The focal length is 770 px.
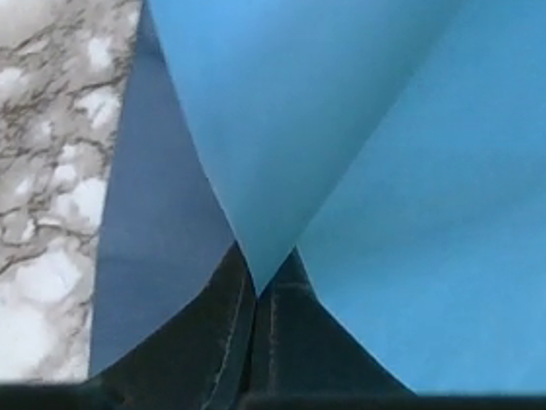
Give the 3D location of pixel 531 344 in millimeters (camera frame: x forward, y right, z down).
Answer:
(302, 102, 55)

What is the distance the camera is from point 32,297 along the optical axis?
1.226 ft

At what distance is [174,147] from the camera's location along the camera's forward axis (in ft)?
1.13

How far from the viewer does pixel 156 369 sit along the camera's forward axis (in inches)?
3.33

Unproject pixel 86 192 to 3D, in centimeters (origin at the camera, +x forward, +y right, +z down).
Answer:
(35.5, -8.6, -0.6)

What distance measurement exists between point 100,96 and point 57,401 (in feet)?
1.05

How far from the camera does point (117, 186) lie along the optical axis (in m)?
0.35

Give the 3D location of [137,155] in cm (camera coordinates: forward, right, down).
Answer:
(34.7, -6.1, -2.3)

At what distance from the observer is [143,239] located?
1.172 ft

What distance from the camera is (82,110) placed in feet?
1.13

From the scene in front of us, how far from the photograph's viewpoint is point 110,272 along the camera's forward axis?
364 millimetres

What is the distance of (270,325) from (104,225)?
0.889 ft

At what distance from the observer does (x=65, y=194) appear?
357 mm

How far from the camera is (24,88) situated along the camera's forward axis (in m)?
0.35
